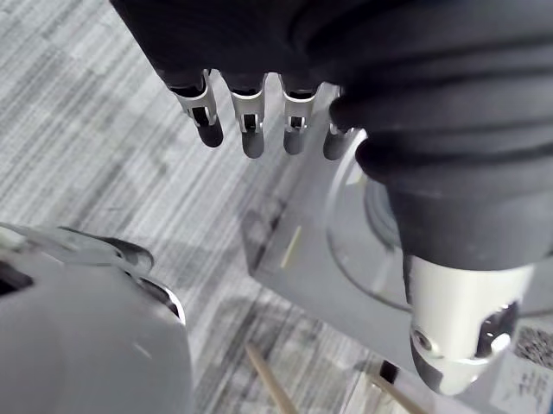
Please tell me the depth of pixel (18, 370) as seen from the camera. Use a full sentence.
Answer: Along the camera's viewing axis, pixel (18, 370) is 0.120 meters out.
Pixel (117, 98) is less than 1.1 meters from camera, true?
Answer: yes
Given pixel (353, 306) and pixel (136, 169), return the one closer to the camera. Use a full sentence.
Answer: Comparing pixel (353, 306) with pixel (136, 169), the nearer to the camera is pixel (353, 306).
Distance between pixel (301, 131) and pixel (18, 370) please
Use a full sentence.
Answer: Measured point to point, pixel (301, 131) and pixel (18, 370) are 0.193 meters apart.
